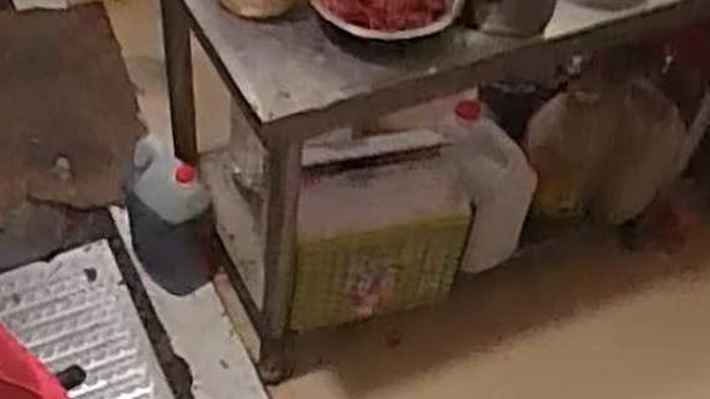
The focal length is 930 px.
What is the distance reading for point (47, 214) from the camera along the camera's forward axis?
1.903 metres

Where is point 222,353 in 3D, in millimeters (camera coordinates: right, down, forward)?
(-250, 288, 1715)

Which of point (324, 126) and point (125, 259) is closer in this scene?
point (324, 126)

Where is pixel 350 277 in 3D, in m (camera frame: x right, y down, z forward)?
(-0.008, 0.131, 1.545)

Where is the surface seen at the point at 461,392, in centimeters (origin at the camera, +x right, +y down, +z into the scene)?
(19.6, 35.7, 171.4)

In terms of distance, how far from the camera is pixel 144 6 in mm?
2237

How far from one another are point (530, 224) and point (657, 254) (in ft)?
0.882

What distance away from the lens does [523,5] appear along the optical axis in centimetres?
125.4

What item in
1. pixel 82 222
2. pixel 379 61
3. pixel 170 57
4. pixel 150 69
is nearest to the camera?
pixel 379 61

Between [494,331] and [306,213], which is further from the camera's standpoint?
[494,331]

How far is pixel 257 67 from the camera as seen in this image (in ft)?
3.898

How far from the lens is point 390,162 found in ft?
5.171

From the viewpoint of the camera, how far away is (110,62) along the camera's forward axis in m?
2.196

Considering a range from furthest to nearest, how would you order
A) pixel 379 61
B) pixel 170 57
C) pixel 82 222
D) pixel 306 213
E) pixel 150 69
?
pixel 150 69 → pixel 82 222 → pixel 170 57 → pixel 306 213 → pixel 379 61

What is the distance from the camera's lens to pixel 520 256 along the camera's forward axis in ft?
6.083

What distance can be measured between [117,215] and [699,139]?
1.230 metres

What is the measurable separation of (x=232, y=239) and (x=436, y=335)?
42.7 cm

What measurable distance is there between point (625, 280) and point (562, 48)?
27.27 inches

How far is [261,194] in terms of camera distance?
177.3 cm

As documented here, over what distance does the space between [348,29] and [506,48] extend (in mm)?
242

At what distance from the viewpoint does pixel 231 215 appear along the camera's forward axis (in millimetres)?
1673

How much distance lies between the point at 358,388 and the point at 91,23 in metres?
1.140
